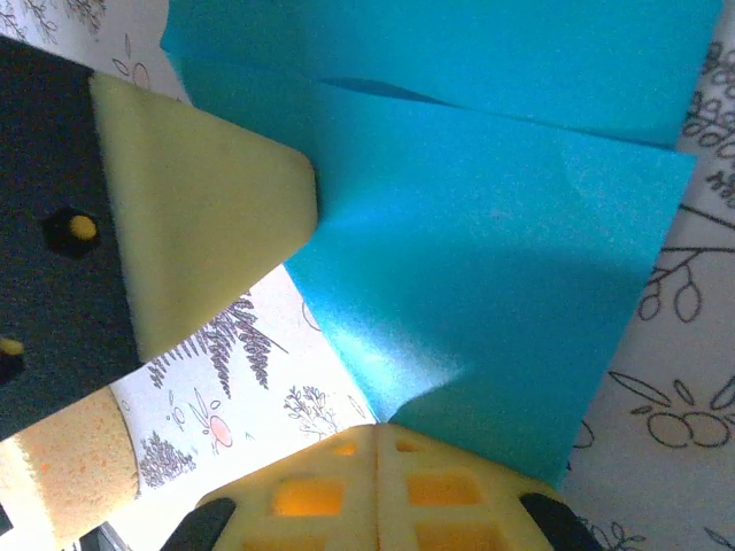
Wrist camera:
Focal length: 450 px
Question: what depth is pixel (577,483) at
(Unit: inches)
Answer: ~2.7 in

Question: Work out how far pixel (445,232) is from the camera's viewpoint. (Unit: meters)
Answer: ~0.069 m

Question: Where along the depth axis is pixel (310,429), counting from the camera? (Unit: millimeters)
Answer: ~108 mm

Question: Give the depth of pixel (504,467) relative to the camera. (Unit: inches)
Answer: ~2.8 in

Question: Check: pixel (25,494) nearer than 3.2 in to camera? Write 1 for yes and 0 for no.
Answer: 0

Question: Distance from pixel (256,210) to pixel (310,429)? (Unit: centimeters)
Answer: ~6.2 cm

